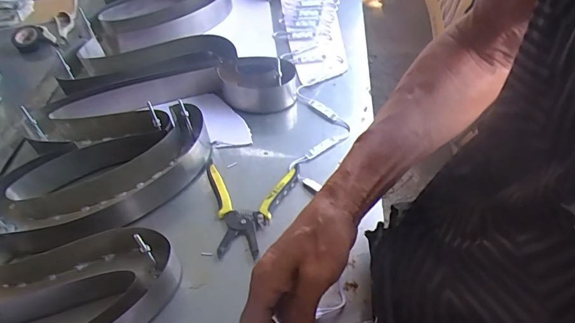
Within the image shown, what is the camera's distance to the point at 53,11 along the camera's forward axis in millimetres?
938

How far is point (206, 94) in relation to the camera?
2.322ft

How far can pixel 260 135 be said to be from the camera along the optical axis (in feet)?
2.165

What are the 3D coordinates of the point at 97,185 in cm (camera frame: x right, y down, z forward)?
(-26.3, 3.3, 55.9)

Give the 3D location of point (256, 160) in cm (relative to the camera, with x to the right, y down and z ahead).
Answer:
(-4.8, -0.1, 61.9)

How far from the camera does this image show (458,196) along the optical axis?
29.8 cm

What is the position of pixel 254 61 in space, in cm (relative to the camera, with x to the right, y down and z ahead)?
(-5.7, -16.9, 68.7)

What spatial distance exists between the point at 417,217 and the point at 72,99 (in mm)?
579

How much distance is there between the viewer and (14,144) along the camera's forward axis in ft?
2.188

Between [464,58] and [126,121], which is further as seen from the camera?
[126,121]

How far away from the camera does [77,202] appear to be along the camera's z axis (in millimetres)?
562

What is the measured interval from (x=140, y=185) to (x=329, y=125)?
12.21 inches

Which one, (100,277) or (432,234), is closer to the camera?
(432,234)

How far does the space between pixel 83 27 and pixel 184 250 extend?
0.515 m

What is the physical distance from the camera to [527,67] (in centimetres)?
24.3

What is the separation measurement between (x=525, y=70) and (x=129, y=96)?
1.926ft

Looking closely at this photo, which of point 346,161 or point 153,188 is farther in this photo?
point 153,188

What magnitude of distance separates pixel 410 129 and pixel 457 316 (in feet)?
0.562

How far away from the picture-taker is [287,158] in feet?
2.027

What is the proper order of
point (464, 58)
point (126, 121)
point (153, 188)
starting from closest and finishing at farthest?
point (464, 58) < point (153, 188) < point (126, 121)

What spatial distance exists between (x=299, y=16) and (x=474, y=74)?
0.552 m

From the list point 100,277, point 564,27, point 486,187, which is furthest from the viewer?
point 100,277

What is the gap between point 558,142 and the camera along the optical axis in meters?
0.215
